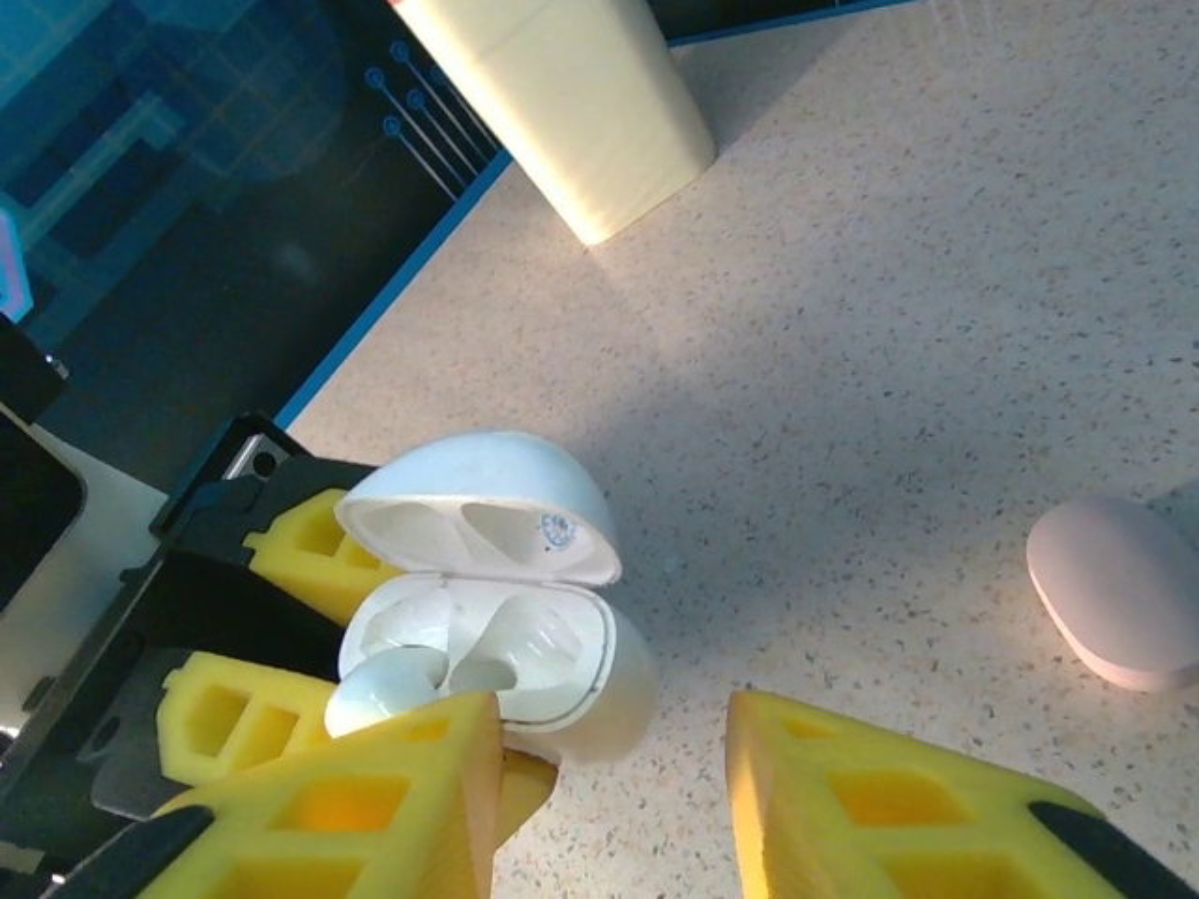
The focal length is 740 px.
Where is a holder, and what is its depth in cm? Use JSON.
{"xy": [562, 94], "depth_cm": 45.8}
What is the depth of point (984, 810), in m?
0.06
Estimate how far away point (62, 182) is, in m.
0.57
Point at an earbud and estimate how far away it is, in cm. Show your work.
Pixel: (384, 684)
Edge pixels: (327, 706), (446, 662)
Span in pixels = √((446 - 327)² + (706 - 662)²) = 127 px
Actual span ≈ 1.6 cm
Distance = focal length × actual span / span in pixels = 740 × 1.6 / 127 = 9.3 cm
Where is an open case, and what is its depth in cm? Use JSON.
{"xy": [544, 656], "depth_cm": 9.6}
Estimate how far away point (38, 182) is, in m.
0.56
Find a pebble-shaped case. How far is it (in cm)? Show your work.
Pixel: (1126, 590)
Edge pixels: (1112, 497), (1112, 682)
Span in pixels = 682 - 497 = 185 px
Actual span ≈ 5.6 cm
Distance = focal length × actual span / span in pixels = 740 × 5.6 / 185 = 22.4 cm
